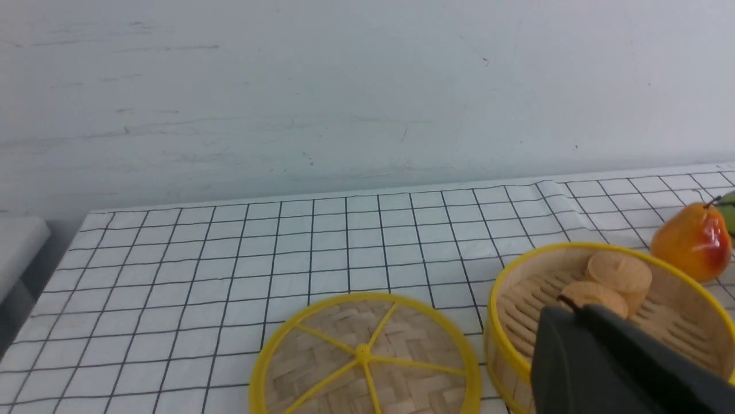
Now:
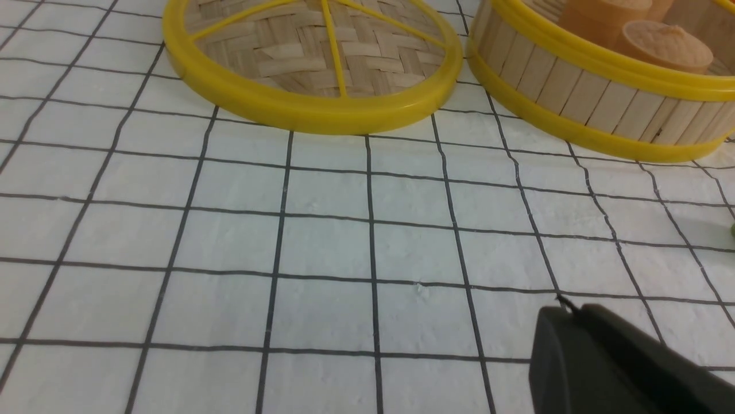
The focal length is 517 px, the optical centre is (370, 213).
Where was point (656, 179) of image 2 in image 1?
out of view
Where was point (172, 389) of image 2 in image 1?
out of view
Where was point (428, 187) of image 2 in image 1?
out of view
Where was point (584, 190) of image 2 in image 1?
out of view
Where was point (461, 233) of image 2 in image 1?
out of view
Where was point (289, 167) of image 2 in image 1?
out of view
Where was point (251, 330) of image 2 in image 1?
out of view
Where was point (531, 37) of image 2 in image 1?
[530, 384]
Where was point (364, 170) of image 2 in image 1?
out of view
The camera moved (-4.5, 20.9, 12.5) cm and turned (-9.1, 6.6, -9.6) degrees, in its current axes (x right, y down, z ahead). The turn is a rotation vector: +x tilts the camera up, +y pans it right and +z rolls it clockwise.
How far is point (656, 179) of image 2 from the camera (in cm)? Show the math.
Same point in image 1: out of view, so can't triangulate
Estimated depth: about 35.6 cm
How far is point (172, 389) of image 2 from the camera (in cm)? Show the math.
Same point in image 1: out of view, so can't triangulate
Estimated depth: about 20.4 cm
